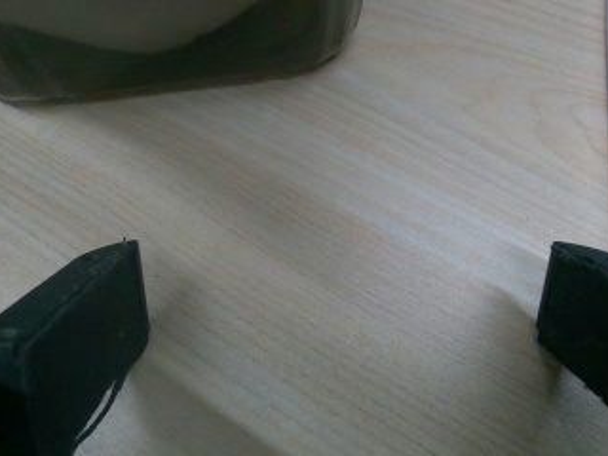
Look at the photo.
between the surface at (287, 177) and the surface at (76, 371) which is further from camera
The surface at (287, 177).

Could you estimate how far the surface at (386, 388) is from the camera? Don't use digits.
Nine centimetres.

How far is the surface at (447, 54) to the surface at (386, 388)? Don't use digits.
Eleven centimetres.

